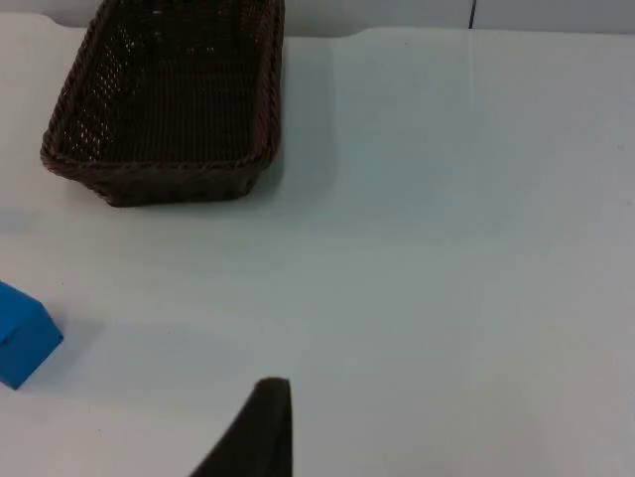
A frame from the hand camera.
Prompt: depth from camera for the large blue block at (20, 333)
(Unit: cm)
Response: 41.9 centimetres.

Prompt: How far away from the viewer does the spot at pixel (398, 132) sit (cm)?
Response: 60.8 centimetres.

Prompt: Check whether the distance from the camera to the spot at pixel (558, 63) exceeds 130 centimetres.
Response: No.

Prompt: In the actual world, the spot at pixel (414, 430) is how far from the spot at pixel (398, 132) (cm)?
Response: 31.4 centimetres.

